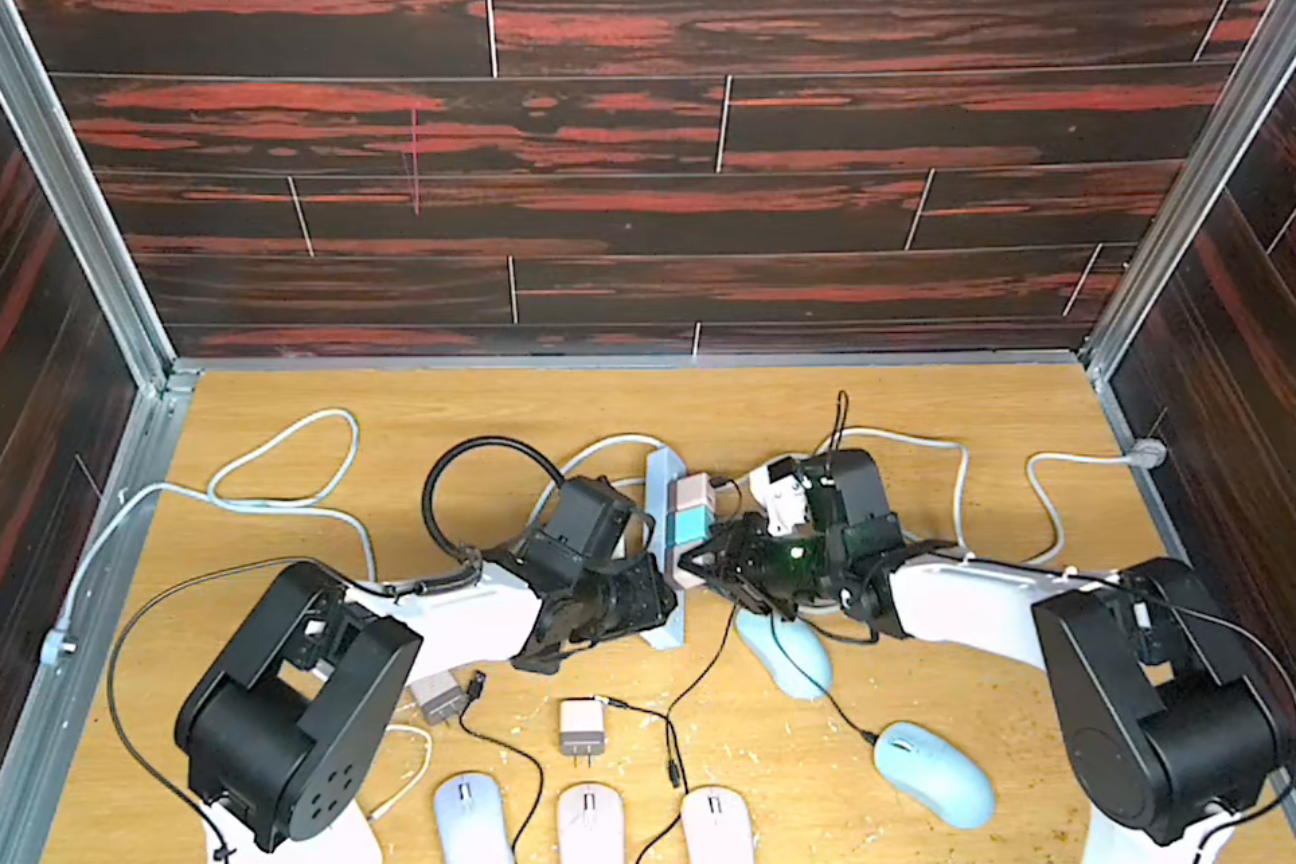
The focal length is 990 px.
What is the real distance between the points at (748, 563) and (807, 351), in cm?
44.7
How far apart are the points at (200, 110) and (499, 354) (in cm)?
44.7
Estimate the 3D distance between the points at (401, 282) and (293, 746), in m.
0.736
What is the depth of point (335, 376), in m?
1.237
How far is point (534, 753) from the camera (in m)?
0.910
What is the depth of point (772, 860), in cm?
85.6
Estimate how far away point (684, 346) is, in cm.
124.2
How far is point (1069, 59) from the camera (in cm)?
94.8
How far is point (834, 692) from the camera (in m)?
0.935
